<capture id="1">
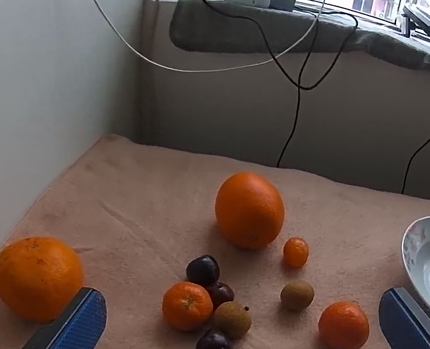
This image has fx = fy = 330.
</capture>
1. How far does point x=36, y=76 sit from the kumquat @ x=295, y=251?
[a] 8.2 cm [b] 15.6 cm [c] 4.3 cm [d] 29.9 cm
d
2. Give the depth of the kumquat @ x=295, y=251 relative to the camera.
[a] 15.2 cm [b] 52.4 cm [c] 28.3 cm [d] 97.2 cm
c
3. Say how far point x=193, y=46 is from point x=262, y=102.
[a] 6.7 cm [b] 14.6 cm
b
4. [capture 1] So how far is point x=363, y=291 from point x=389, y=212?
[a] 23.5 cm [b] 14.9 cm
b
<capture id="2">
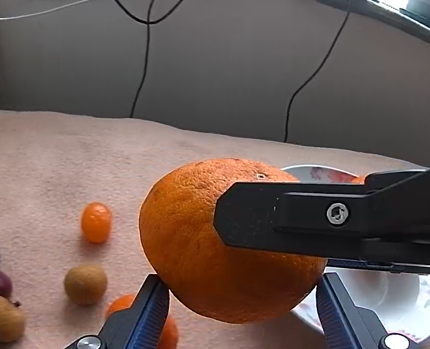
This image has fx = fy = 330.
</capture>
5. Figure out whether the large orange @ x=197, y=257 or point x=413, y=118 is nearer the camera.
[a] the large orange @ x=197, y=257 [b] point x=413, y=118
a
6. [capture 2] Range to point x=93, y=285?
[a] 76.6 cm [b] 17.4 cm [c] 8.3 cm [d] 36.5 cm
b
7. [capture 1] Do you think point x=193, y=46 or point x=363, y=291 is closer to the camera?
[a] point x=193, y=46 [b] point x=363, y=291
b
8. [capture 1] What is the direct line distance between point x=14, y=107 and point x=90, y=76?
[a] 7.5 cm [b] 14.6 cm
b
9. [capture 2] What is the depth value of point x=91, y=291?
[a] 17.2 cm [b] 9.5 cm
a
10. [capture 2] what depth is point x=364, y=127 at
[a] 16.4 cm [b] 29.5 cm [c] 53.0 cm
c
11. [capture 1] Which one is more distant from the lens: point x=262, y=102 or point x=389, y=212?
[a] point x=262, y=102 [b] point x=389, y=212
a
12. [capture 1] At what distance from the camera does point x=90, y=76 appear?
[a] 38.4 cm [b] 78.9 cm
a
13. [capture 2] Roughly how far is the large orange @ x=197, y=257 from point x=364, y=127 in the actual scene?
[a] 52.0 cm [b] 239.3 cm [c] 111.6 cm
a
